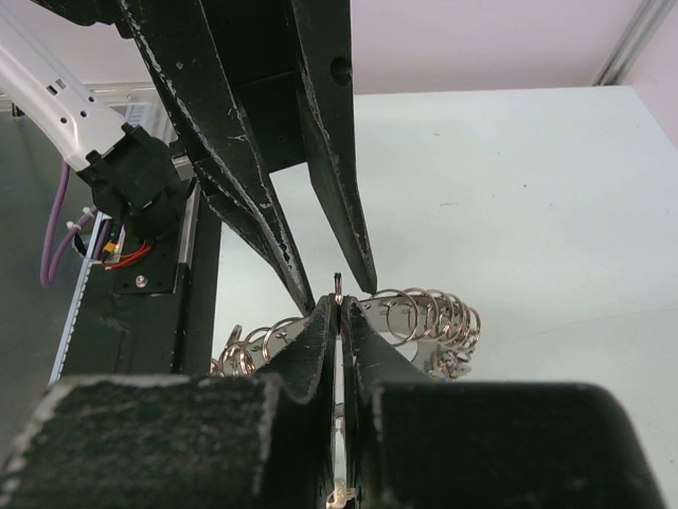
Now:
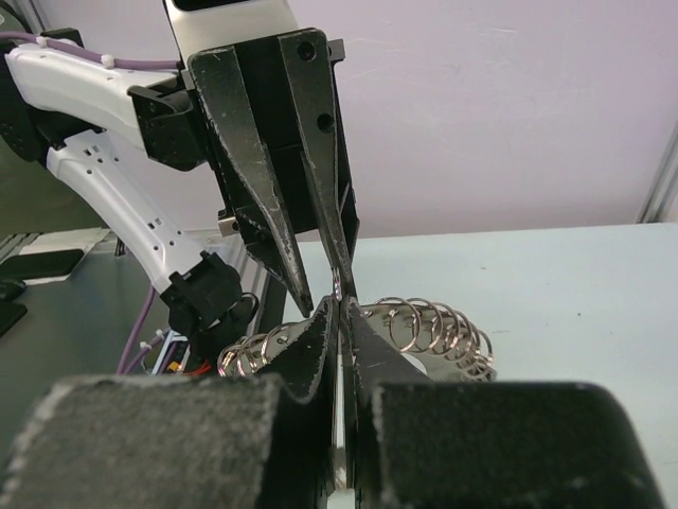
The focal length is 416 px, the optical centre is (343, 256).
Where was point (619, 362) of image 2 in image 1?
[554, 233]
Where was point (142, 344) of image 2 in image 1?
[69, 224]
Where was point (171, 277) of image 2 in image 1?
[88, 157]
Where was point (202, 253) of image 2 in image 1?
[125, 127]
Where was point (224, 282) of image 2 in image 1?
[153, 161]
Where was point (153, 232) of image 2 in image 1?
[56, 100]
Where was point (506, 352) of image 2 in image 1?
[453, 225]
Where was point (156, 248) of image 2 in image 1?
[63, 121]
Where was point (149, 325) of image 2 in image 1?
[72, 202]
